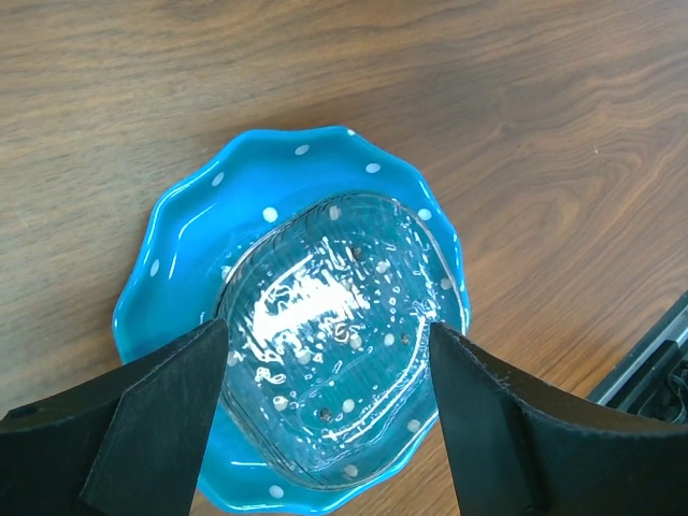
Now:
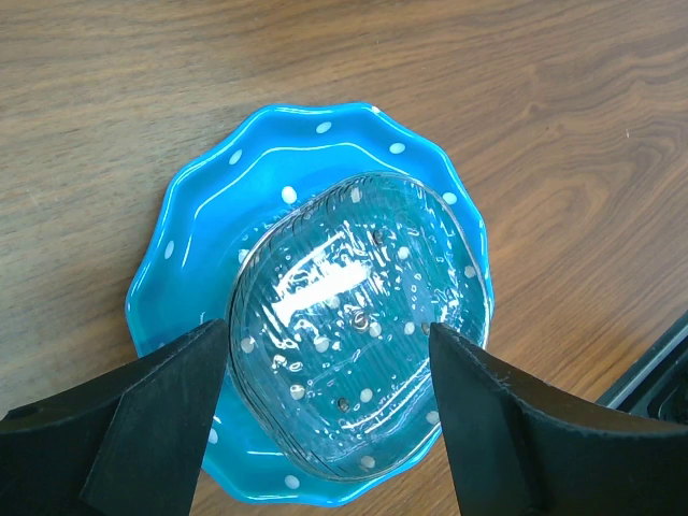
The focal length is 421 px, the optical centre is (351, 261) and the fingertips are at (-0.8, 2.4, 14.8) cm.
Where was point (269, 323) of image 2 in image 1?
[252, 337]
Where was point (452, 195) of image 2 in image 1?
[426, 211]
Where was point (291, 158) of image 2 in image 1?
[271, 179]
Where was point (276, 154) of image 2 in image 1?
[257, 175]
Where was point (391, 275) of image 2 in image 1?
[370, 289]
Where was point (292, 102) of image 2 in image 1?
[272, 126]
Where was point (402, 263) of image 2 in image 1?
[381, 277]
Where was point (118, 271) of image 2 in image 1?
[105, 289]
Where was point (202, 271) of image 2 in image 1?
[187, 287]
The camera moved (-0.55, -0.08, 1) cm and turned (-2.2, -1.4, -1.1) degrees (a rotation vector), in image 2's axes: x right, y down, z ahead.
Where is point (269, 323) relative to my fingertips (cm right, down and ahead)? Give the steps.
Same point in image 1: (252, 337)
Lens distortion: small
Corrected for the turn = (252, 337) rotated by (2.2, 1.4, 1.1) degrees = (262, 318)
Disparity in x = 262 - 269 = -7 px, too small to triangulate
Estimated depth ≈ 16.2 cm
Right of the camera = (x - centre x) * depth / focal length = (269 - 351) * 16.2 / 421 = -3.2 cm
Down from the camera = (y - centre y) * depth / focal length = (323 - 261) * 16.2 / 421 = 2.4 cm
Offset = (right, down, depth) - fingertips = (-3.2, 2.4, 16.2) - (-0.8, 2.4, 14.8) = (-2.4, 0.0, 1.4) cm
Would the fingertips close on that exact spot? maybe
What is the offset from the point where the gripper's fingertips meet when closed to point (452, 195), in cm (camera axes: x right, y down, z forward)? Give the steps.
Same point in image 1: (426, 211)
Lens distortion: small
Corrected for the turn = (426, 211) rotated by (2.2, 1.4, 1.1) degrees = (438, 196)
Disparity in x = 438 - 452 = -14 px
Pixels from centre = 438 - 351 = 87 px
Depth = (focal length * move right - pixels from centre * move ahead) / disparity = (421 * (-0.55) - 87 * 1) / (-14) = (-231.55 - 87) / (-14) = -318.55 / (-14) = 22.8 cm
Right of the camera = (x - centre x) * depth / focal length = (452 - 351) * 22.8 / 421 = 5.5 cm
Down from the camera = (y - centre y) * depth / focal length = (195 - 261) * 22.8 / 421 = -3.6 cm
Offset = (right, down, depth) - fingertips = (5.5, -3.6, 22.8) - (-0.8, 2.4, 14.8) = (6.3, -6.0, 8.0) cm
Would the fingertips close on that exact spot? no
